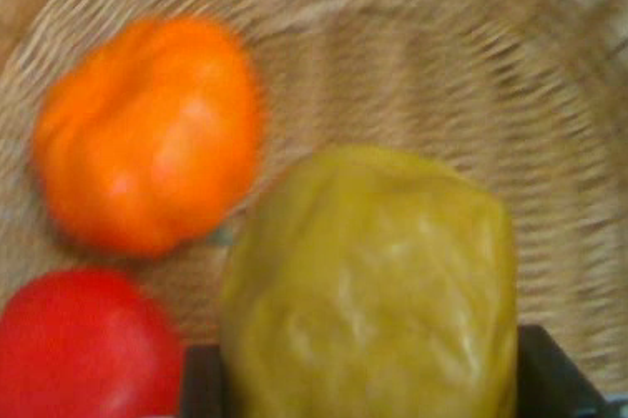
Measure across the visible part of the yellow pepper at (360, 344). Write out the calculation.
Actual size ≈ 4.8 cm
Edges: (221, 344), (517, 344)
Apparent size = 517 − 221 = 296 px
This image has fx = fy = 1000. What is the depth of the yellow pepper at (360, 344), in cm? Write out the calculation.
Distance from the camera = focal length × actual size / apparent size = 1000 × 4.8 / 296 = 16.2 cm
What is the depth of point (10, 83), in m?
0.35
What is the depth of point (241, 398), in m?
0.17
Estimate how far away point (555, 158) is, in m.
0.33
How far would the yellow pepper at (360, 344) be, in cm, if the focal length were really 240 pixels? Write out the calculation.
Distance from the camera = focal length × actual size / apparent size = 240 × 4.8 / 296 = 3.9 cm
